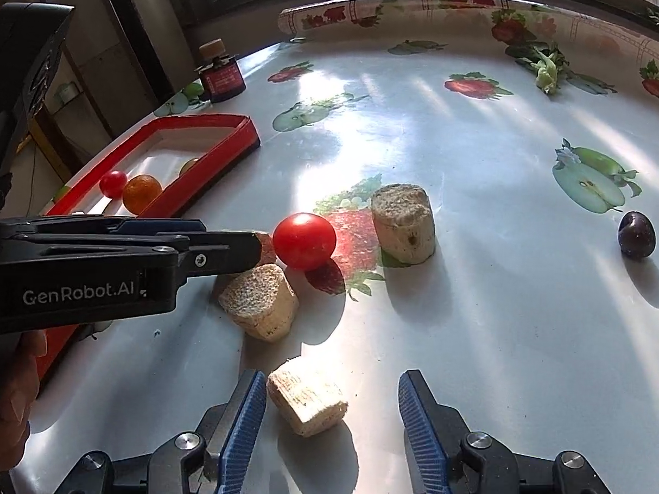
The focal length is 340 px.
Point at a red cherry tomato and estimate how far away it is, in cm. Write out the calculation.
Position in the image: (304, 239)
Opposite edges: (284, 219), (325, 261)
Span in pixels = √((325 − 284)² + (261 − 219)²) = 59 px
Actual span ≈ 3.1 cm
Distance = focal length × actual span / span in pixels = 340 × 3.1 / 59 = 17.9 cm
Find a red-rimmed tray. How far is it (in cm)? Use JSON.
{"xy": [232, 146], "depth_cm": 25.4}
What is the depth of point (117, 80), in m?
1.43
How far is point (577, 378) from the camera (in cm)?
11.5
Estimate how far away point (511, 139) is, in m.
0.22
